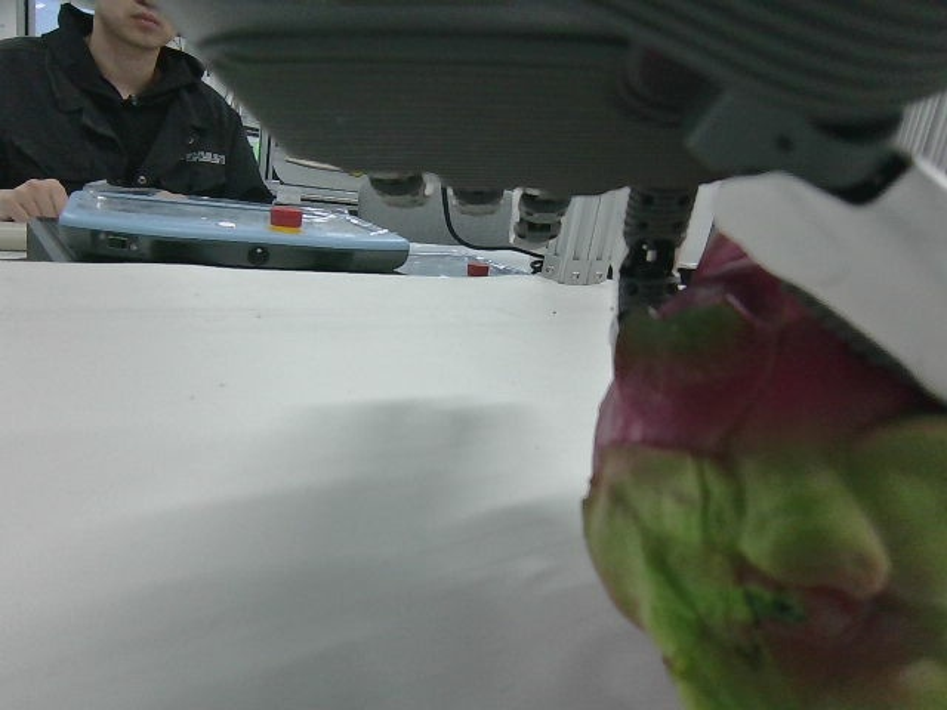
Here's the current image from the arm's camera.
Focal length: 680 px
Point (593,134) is 12cm above the table.
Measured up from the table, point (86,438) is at 0cm.
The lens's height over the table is 11cm.
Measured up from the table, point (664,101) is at 12cm.
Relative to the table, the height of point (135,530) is 0cm.
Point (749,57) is 13cm above the table.
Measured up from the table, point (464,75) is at 12cm.
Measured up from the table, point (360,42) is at 12cm.
